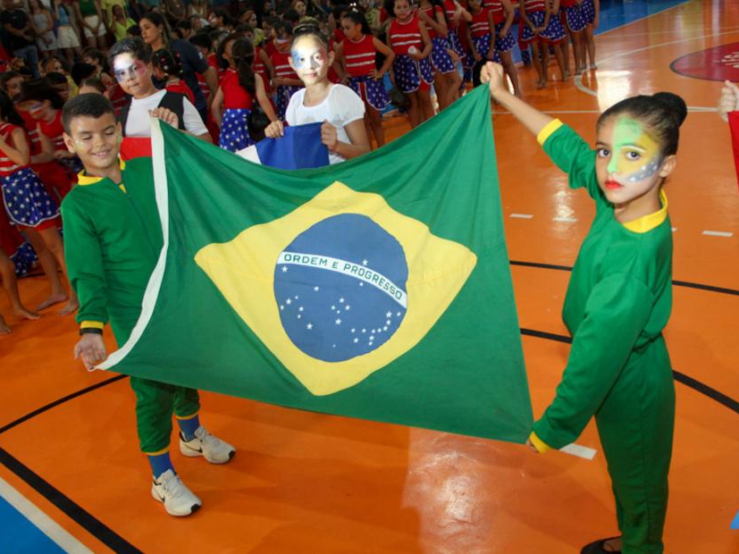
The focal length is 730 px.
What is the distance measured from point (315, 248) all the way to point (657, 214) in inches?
53.1

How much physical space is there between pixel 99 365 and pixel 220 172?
36.3 inches

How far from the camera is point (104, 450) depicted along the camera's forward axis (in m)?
3.96

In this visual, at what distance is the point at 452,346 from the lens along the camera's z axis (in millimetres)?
2614

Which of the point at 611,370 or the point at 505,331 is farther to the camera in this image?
the point at 505,331

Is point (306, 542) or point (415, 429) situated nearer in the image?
point (306, 542)

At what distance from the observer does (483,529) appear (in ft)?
9.65

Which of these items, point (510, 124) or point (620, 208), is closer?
point (620, 208)

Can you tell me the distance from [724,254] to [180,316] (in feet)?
11.9

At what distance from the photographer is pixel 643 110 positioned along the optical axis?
205 centimetres

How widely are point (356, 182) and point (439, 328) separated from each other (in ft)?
2.17

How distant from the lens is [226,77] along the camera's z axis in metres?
6.83

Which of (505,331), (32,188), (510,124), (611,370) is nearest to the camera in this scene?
(611,370)

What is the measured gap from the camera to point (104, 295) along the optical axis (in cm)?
299

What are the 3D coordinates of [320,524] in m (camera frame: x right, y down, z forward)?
(-0.21, 1.07, 3.15)

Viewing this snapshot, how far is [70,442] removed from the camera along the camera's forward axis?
4.07 m

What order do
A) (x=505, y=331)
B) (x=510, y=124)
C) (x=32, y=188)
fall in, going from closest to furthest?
(x=505, y=331)
(x=32, y=188)
(x=510, y=124)

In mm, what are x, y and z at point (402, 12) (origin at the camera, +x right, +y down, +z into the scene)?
(386, -3087, 8454)

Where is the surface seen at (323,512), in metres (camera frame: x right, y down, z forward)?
(-0.21, 1.04, 3.22)

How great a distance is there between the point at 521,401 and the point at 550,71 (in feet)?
35.6

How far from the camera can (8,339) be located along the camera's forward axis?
559cm

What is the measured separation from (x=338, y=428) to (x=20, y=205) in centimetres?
335

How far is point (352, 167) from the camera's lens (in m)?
2.84
